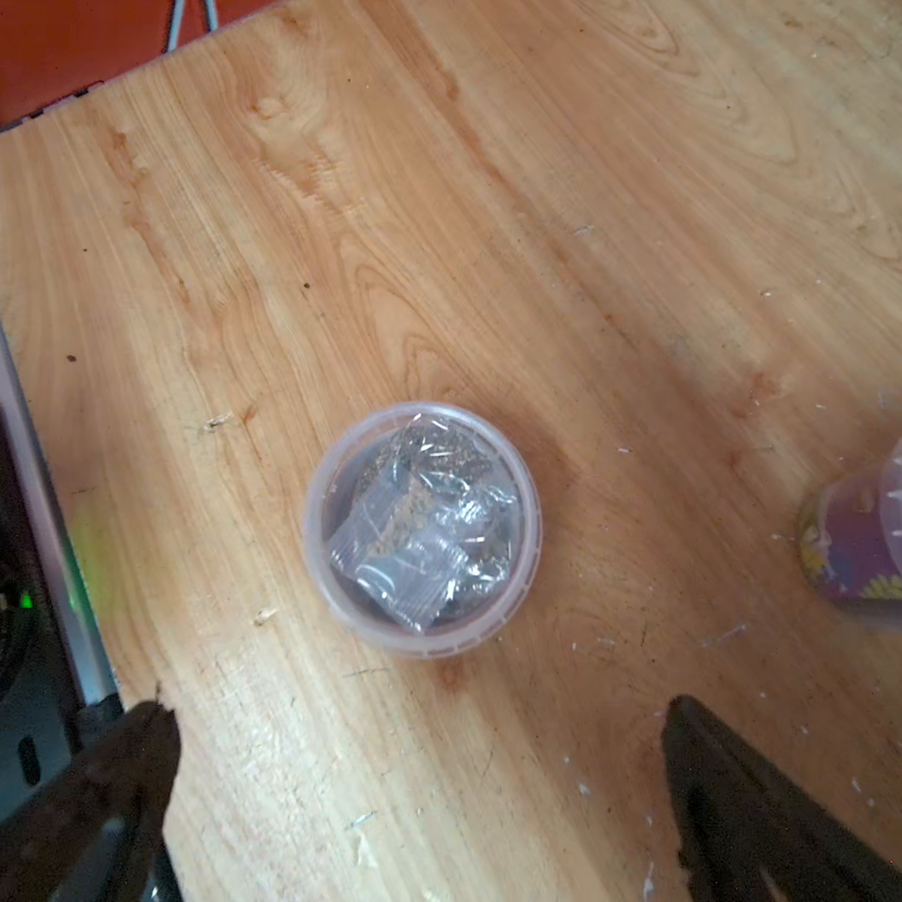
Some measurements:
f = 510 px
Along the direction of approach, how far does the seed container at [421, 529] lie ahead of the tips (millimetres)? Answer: 57 millimetres
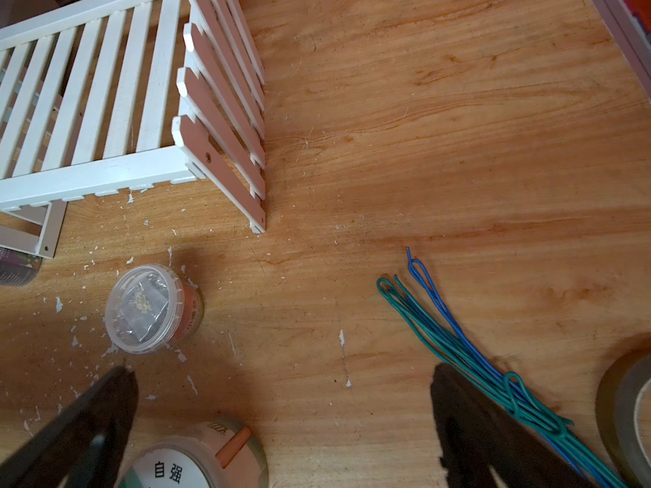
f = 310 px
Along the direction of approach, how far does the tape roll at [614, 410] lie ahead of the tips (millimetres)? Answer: 62 millimetres
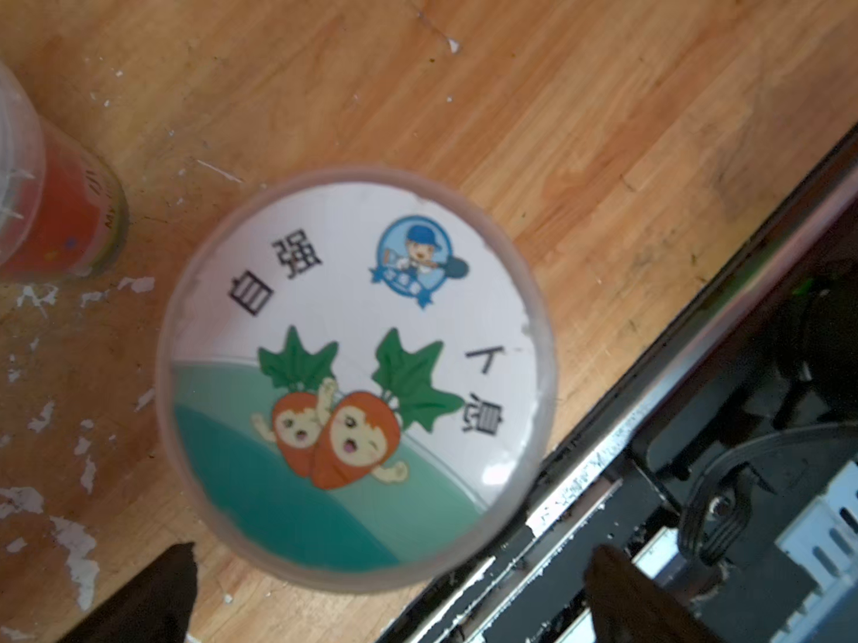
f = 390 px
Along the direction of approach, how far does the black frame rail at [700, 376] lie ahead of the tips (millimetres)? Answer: 84 millimetres
